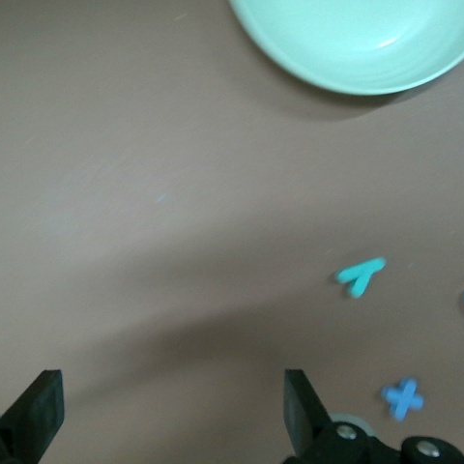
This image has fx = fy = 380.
Work out how far left or right the blue plate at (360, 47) is from the claw. Give it in inches. Leave out the unit. Positive means left.
-5.1
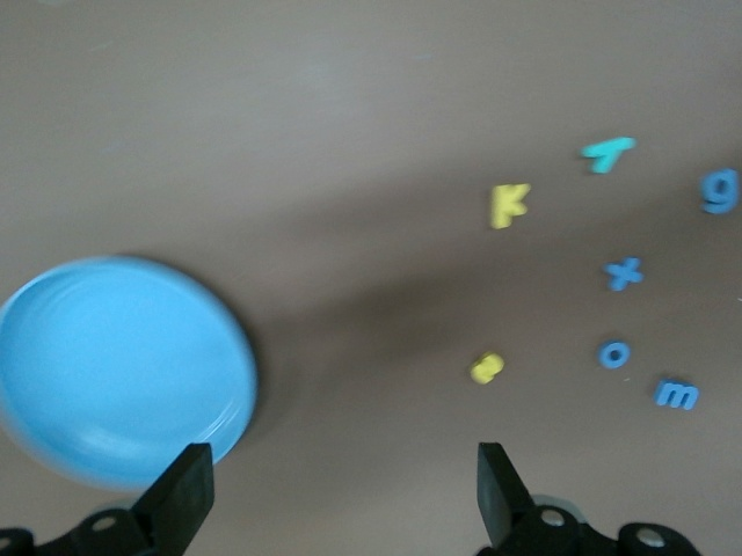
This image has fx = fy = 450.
Work out how far left or right the blue plate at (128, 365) is from the claw. Give it in inches. Leave out the unit. Count left as positive.
+7.5
